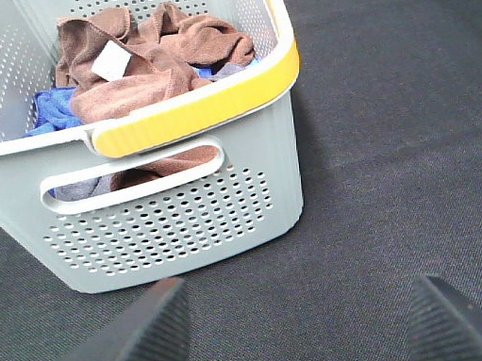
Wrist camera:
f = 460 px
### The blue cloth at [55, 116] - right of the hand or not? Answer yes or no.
No

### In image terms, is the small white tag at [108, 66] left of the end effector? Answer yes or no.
Yes

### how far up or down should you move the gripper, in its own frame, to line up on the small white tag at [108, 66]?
Up by 23 mm

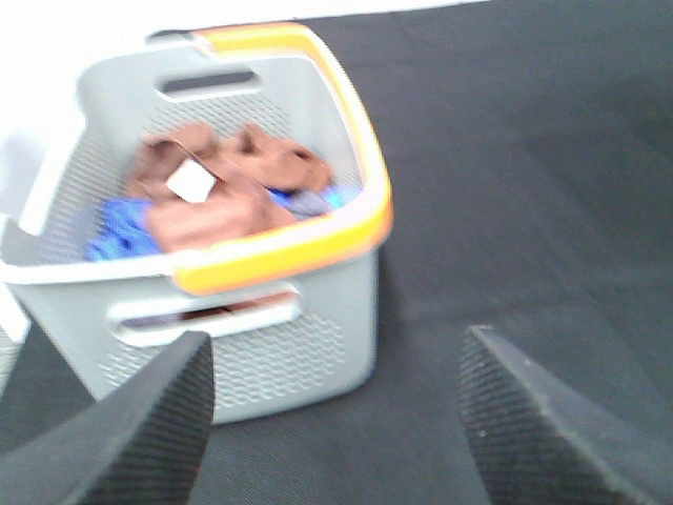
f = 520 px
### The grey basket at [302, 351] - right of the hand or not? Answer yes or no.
No

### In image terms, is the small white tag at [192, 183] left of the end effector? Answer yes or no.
Yes

